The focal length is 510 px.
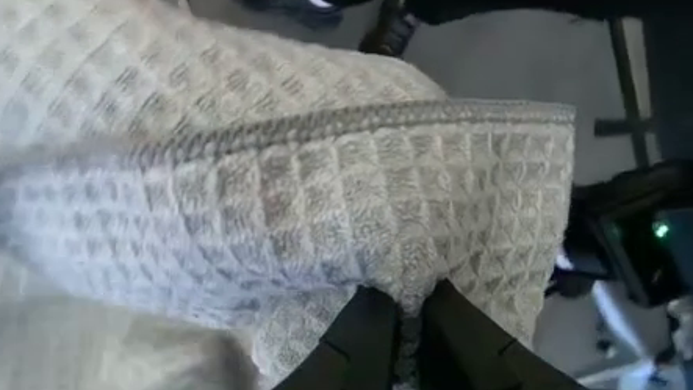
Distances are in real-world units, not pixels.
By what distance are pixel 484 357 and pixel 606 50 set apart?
1576 mm

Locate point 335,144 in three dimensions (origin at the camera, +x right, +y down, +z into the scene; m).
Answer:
(-0.002, -0.009, 0.092)

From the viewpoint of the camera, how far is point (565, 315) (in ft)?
5.317

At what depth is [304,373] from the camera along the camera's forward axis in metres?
0.064

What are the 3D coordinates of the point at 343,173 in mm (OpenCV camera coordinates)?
(-1, -4, 92)

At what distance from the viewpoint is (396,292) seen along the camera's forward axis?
0.091 metres

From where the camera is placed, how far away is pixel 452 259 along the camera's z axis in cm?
9.5

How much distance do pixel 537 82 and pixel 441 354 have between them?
1.371 metres

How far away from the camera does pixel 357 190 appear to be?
0.300 ft

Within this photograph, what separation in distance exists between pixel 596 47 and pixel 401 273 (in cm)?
153.3

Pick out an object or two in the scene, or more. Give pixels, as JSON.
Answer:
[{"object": "grey-beige waffle towel", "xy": [244, 180]}]

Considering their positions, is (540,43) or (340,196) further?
(540,43)

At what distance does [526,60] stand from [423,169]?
4.374ft

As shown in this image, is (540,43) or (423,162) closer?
(423,162)

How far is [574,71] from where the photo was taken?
53.88 inches

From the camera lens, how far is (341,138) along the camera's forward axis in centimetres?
9.2

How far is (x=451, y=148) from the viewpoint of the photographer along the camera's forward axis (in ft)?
0.312

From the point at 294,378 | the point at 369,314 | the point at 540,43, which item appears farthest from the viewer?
the point at 540,43
